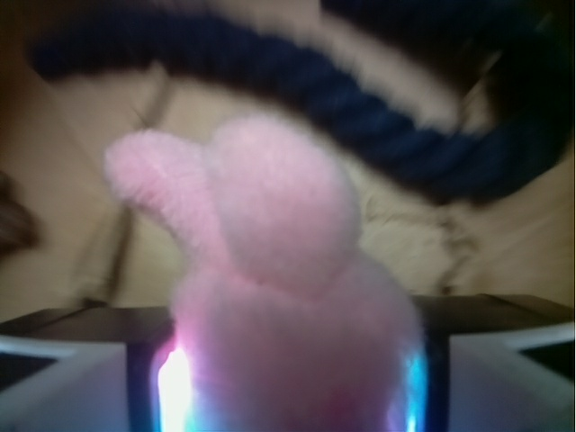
How far is the point at (47, 265) from where the picture was taken? Use millimetres. Roughly is fine. Number only.

95

is the point at (35, 207) nearer to camera compared to the point at (456, 49)

no

Which one is farther, camera-wise: the point at (566, 146) or the point at (488, 217)?

point at (488, 217)

If you stretched a string from the point at (35, 207) straight to the point at (47, 265), how long would it be? Use millimetres. Roughly is fine. Number only.

20

What distance separates the point at (488, 217) from the point at (566, 146)? Use millimetres. Roughly is fine. Number only.

29

What distance is the point at (382, 158) from the camera at? Use millimetres. Roughly is fine. Number only.

81

In this picture, how far from the camera is the point at (453, 214)? Use millimetres. Roughly is fine. Number only.

87

